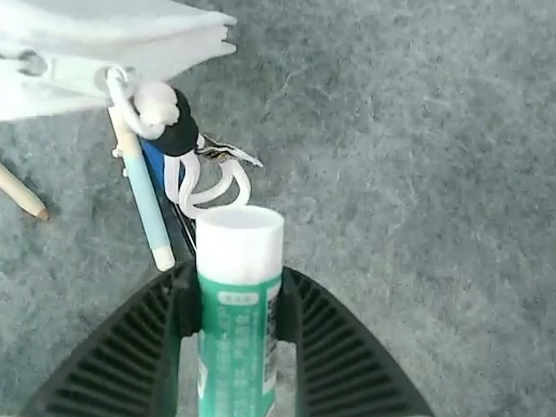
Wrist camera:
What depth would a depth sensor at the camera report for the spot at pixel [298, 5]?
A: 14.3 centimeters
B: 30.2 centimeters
B

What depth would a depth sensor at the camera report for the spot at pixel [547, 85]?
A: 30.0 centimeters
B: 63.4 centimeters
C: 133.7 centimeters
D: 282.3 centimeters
A

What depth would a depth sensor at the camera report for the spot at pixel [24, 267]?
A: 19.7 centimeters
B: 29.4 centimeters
B

